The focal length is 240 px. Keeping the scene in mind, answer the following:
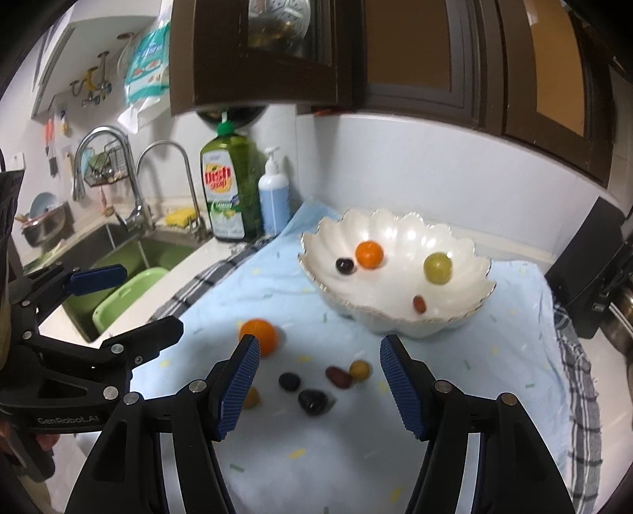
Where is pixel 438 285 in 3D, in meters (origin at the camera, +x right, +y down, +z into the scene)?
(0.185, 0.021, 0.351)

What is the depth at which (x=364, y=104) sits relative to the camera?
0.460 meters

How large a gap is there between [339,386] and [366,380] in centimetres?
3.0

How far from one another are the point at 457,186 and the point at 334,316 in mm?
325

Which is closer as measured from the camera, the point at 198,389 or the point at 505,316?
the point at 198,389

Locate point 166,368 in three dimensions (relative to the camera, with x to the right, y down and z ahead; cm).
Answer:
(-18.5, 11.7, 23.5)

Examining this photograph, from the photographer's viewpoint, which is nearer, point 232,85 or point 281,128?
point 232,85

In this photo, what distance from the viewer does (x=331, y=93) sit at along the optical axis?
0.332 meters

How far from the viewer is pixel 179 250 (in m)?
0.553

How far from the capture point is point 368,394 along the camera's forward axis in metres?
0.224

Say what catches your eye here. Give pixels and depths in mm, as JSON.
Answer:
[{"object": "white scalloped bowl", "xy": [448, 304], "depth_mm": 303}]

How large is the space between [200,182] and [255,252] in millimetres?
323

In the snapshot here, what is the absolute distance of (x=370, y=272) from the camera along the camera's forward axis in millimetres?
386

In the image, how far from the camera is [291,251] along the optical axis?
17.84 inches

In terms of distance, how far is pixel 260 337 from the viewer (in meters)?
0.254

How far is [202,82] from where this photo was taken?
0.161 metres

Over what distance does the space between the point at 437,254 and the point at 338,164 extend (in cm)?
24.9

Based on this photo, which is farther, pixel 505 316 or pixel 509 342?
pixel 505 316
